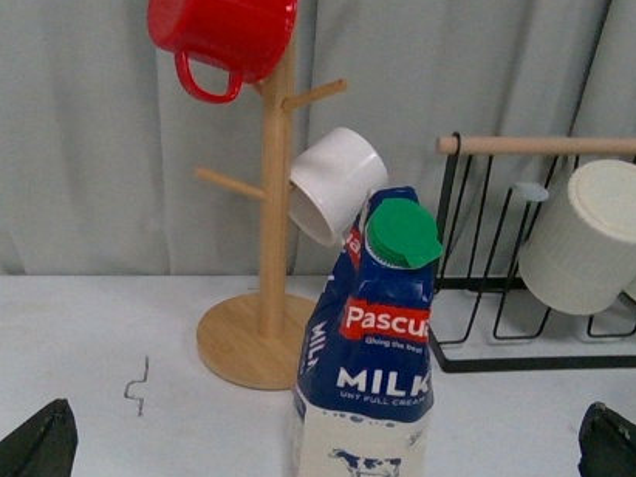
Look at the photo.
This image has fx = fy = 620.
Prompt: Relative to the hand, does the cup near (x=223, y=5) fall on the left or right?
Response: left

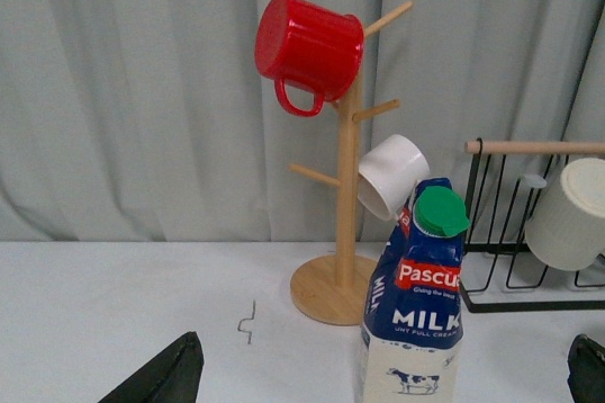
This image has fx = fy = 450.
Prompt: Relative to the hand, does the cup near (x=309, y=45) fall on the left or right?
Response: left

